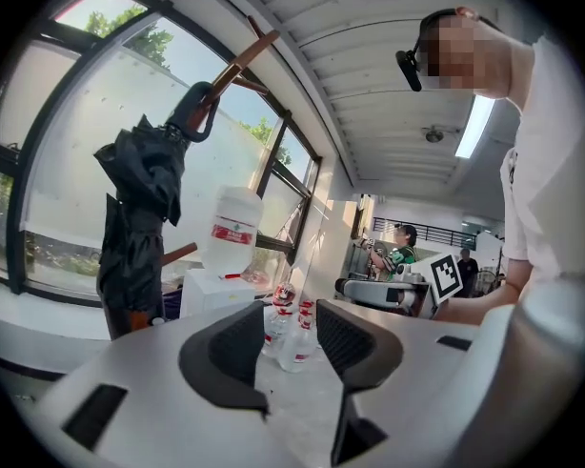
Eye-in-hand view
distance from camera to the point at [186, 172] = 84 cm
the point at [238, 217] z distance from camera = 64 cm
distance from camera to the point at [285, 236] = 201 cm
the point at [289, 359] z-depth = 101 cm
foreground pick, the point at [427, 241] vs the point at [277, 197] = the point at [277, 197]
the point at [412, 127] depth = 122 cm
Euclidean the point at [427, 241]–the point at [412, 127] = 467 cm
